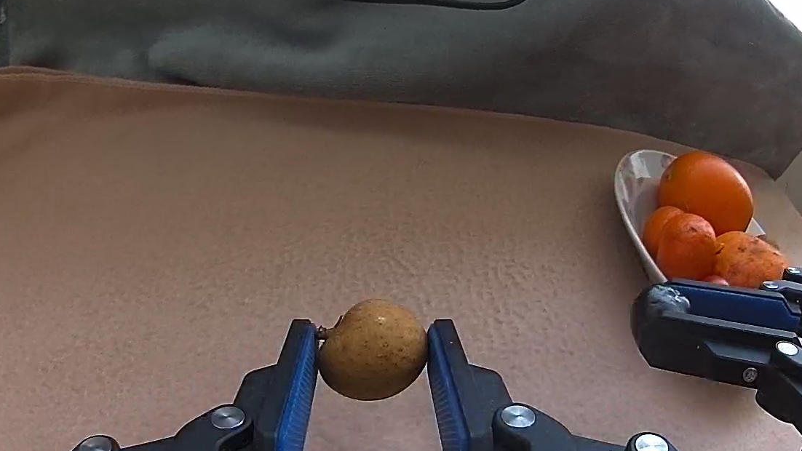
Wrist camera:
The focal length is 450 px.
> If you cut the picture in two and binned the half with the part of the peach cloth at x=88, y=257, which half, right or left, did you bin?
Left.
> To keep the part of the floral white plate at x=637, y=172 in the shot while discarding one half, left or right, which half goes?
Left.
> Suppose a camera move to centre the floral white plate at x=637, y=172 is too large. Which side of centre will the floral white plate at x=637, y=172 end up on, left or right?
Left.
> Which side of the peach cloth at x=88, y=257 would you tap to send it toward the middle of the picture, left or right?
Left.
